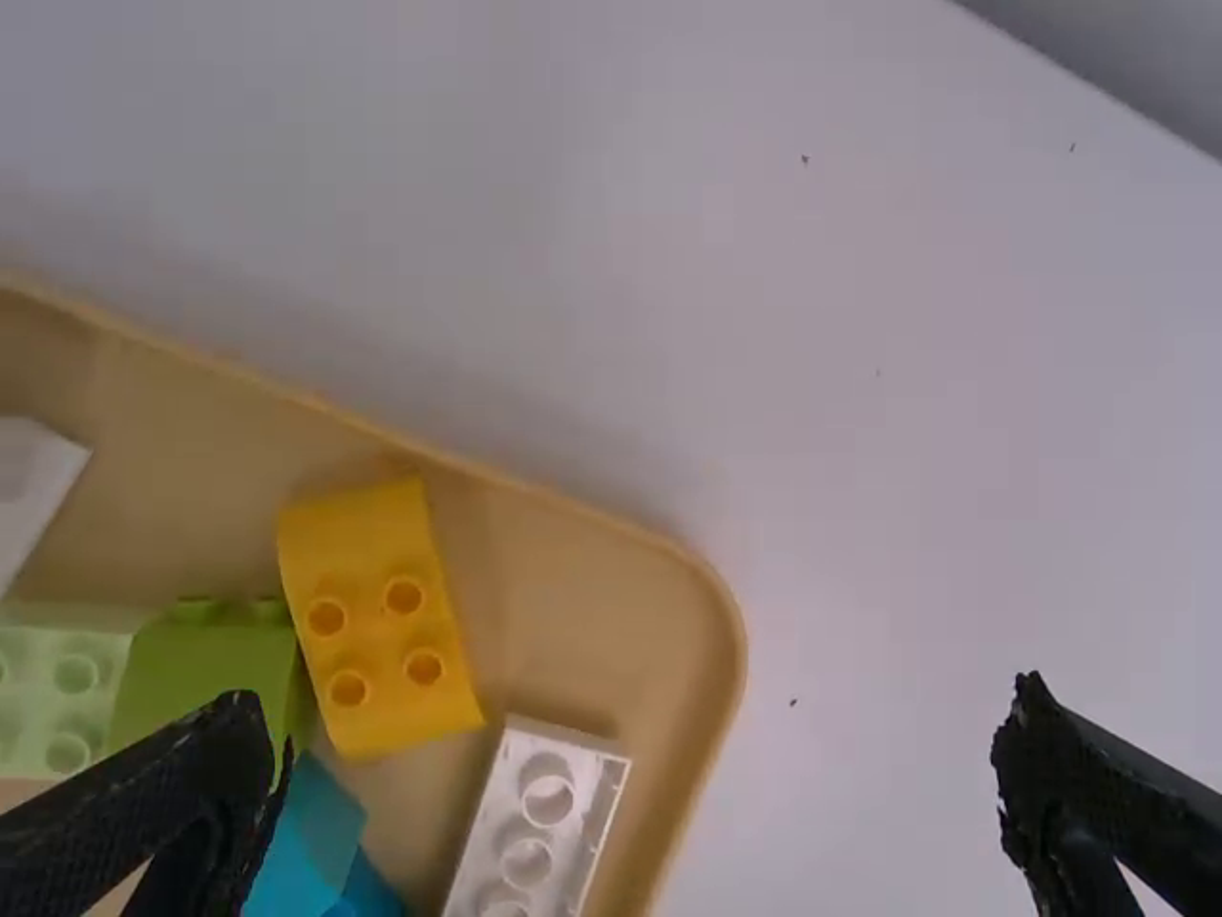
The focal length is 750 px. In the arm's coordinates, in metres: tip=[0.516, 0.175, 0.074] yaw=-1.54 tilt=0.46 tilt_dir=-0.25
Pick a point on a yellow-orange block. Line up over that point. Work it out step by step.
Yellow-orange block: pixel (377, 619)
Where the gripper would land: (579, 598)
Gap right in the picture: about -0.045 m
Gap up in the picture: about 0.000 m
Picture right, in the arm's axes = (cos(yaw), sin(yaw)) = (cos(-1.54), sin(-1.54)) = (0.031, -1.000)
Picture up, in the arm's axes = (-sin(yaw), cos(yaw)) = (1.000, 0.031)
Move = gap right * picture right + gap up * picture up = -0.045 * (0.031, -1.000) + 0.000 * (1.000, 0.031) = (-0.001, 0.045) m
Goal = tip + move = (0.516, 0.175) + (-0.001, 0.045) = (0.515, 0.220) m
Distance to move = sqrt((-0.001)^2 + 0.045^2) = 0.045 m
Lined up before moving (within 0.02 m)? 0.045 >= 0.02, so no
